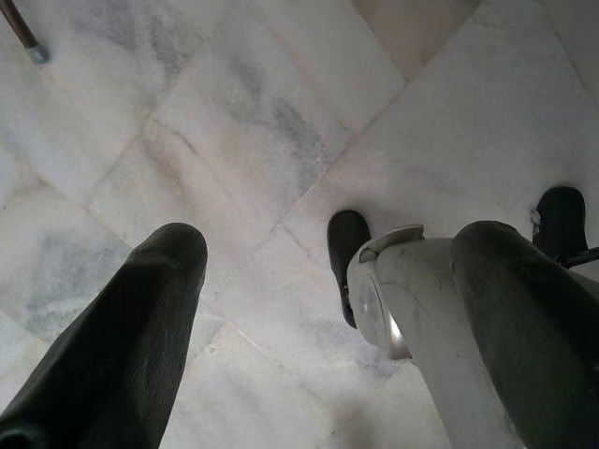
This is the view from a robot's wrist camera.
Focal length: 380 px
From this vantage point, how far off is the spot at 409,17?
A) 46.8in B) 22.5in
B)
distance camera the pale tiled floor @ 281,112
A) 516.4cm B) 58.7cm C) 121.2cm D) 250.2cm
B)
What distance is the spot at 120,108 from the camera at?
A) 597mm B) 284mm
A)
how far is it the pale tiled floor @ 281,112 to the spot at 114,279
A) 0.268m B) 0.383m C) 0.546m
C)
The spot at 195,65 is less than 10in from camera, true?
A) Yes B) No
B)
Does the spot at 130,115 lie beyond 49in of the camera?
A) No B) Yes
A)
